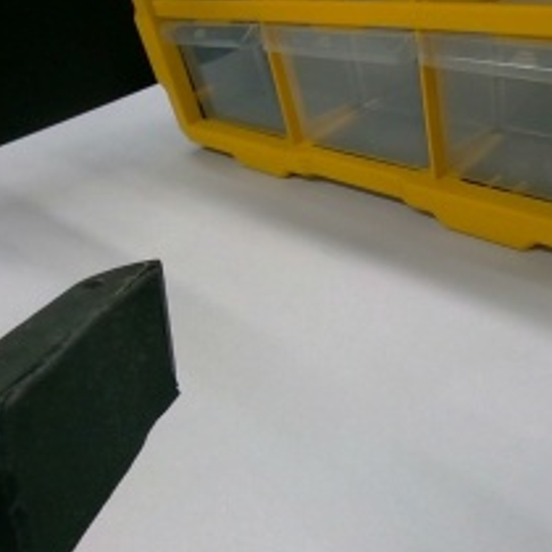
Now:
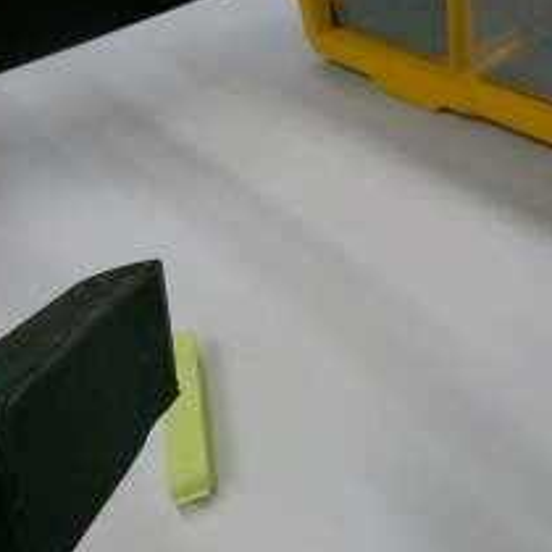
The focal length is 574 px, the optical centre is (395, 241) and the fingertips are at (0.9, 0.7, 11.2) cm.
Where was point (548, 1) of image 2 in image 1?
[370, 81]
